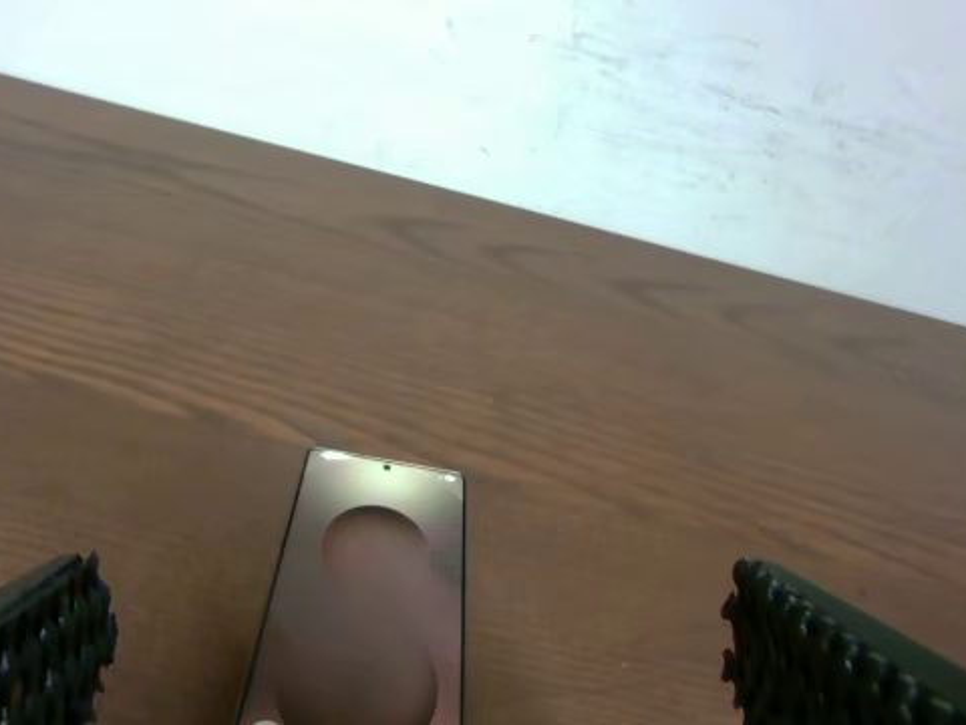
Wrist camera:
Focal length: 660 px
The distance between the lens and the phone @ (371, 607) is 10.4 in.
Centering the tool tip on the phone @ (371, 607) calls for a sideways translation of 1.0 in to the left.
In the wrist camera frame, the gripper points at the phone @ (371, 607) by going down.
